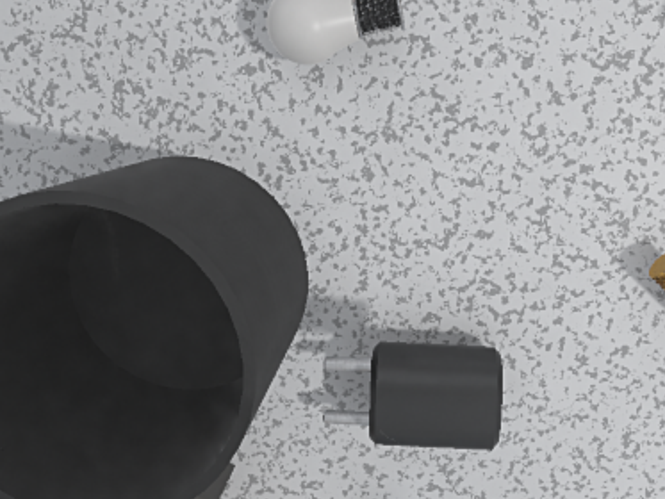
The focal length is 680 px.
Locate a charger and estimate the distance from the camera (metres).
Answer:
(428,394), 0.214 metres

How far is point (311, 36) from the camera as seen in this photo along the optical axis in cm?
19.5

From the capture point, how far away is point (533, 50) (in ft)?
0.684

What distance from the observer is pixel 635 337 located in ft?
0.742

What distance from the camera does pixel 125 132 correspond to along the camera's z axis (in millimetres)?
232

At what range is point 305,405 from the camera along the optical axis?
24.7 cm

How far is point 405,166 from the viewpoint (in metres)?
0.222

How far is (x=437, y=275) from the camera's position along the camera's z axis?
0.230 meters

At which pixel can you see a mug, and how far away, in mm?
(104,337), 246 mm

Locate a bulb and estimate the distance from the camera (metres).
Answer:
(327, 20), 0.194 metres
